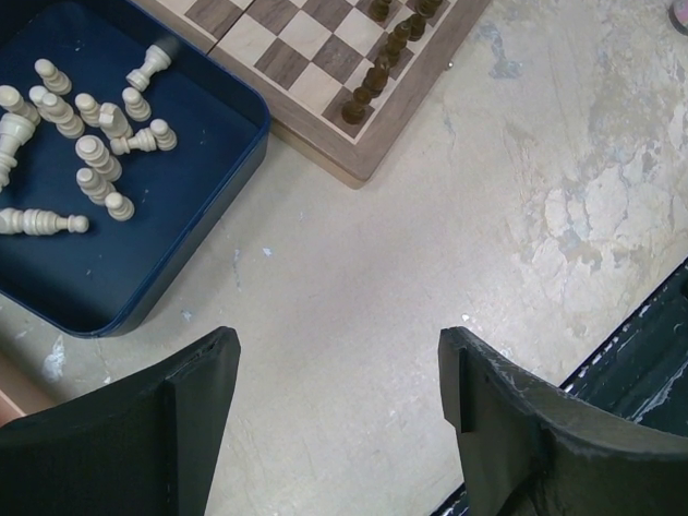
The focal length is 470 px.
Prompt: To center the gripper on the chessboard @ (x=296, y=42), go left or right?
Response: Left.

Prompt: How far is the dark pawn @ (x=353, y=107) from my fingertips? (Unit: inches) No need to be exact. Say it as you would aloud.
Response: Nine inches.

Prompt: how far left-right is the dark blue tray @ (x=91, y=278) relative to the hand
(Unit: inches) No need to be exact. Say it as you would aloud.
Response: Left seven inches.

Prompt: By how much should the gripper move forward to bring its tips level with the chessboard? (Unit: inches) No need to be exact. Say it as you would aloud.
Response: Eleven inches.

